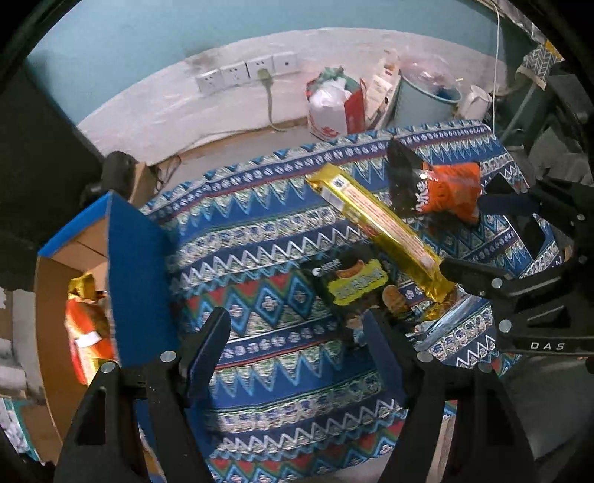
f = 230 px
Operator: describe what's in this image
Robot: Black gripper arms reach over a blue patterned cloth with several snack packages on it, next to an open box with an orange packet inside and a wall with power outlets behind.
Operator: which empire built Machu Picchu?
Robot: The Inca Empire built Machu Picchu in the 15th century.
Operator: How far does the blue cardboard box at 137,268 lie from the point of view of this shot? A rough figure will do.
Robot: The range from the camera to the blue cardboard box at 137,268 is 20 centimeters.
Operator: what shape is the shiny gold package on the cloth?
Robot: Long and narrow, roughly rectangular
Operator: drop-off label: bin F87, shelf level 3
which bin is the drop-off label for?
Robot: Bin F87
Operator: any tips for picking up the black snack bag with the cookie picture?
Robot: Grip it gently by an edge so the contents don't get crushed.
